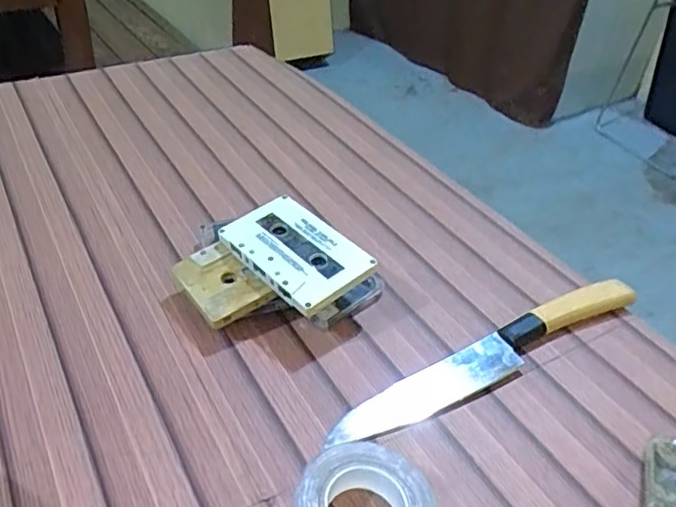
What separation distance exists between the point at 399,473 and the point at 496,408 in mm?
94

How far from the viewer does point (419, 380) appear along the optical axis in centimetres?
38.8

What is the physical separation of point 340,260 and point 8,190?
1.051 feet

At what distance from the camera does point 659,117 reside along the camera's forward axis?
2.467m

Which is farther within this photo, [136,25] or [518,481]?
[136,25]

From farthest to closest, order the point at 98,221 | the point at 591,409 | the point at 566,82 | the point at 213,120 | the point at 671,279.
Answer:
the point at 566,82 → the point at 671,279 → the point at 213,120 → the point at 98,221 → the point at 591,409

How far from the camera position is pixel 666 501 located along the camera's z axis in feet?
1.022

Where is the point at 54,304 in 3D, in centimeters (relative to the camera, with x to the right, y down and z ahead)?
(-19.8, 3.6, 41.3)

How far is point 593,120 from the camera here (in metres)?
2.449

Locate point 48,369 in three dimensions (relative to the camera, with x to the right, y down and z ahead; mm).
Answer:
(-182, 73, 372)

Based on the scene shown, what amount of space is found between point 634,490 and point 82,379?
32.5cm

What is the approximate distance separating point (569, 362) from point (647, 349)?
63 millimetres

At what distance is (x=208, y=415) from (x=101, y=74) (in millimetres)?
515

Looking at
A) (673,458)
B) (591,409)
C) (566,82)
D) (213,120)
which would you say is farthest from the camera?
(566,82)

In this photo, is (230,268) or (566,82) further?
(566,82)

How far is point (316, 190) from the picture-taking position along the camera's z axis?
596 millimetres

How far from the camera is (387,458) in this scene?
0.319 meters

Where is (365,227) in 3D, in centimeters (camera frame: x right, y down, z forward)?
(2.3, -2.2, 53.2)

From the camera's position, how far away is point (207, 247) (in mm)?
436

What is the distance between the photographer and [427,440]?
35.6 cm

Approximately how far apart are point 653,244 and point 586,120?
0.782 metres

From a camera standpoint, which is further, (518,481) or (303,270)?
(303,270)

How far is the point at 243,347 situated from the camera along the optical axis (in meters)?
0.398
